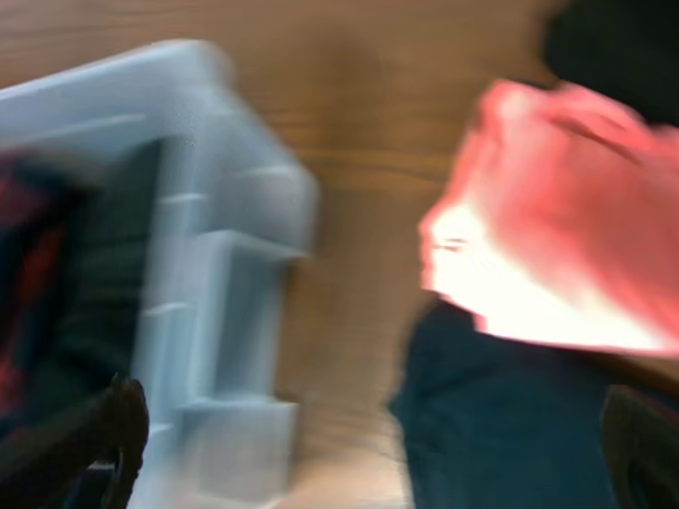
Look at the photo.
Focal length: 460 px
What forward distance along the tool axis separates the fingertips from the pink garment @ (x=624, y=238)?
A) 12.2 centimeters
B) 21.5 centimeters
A)
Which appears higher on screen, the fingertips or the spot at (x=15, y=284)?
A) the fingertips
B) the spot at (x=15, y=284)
B)
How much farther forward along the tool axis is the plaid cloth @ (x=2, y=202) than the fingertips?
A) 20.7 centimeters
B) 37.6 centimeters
A)
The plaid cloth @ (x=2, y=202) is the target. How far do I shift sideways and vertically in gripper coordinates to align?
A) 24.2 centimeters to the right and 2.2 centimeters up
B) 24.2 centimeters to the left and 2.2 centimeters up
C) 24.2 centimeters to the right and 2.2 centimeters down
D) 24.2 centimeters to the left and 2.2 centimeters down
D)
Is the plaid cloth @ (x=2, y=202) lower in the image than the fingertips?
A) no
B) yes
A)
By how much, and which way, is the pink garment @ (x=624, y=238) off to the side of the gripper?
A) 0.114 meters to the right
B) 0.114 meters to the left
A)
